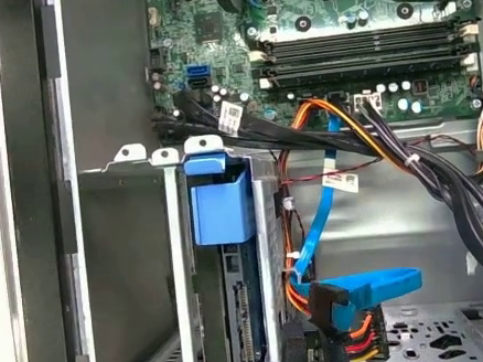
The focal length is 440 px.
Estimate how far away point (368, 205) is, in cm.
34.2
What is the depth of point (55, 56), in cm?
18.9
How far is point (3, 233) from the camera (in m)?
0.38
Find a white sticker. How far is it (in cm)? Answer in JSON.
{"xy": [232, 112], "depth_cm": 26.0}
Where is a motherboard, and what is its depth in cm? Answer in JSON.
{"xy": [280, 4], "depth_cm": 33.1}
